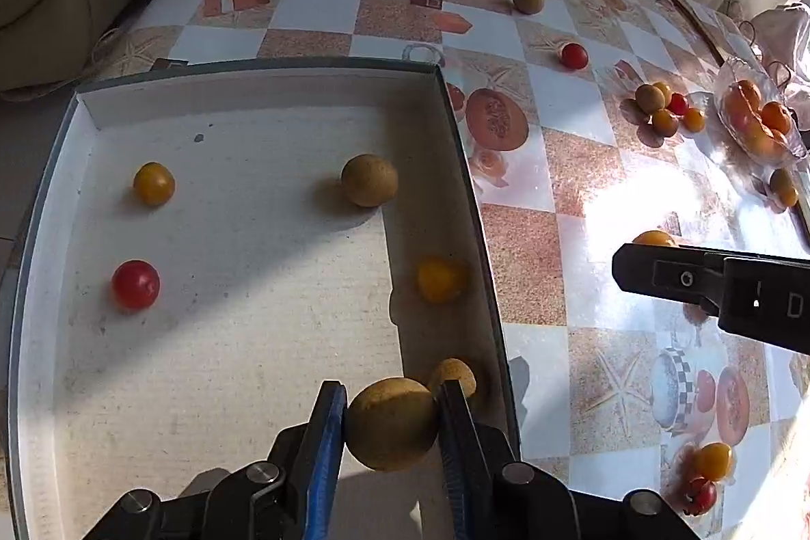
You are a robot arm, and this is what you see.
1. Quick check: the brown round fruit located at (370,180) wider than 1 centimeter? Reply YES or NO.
YES.
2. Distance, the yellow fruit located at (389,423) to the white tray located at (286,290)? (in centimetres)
Approximately 10.1 centimeters.
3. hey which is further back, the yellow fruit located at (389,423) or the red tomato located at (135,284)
The red tomato.
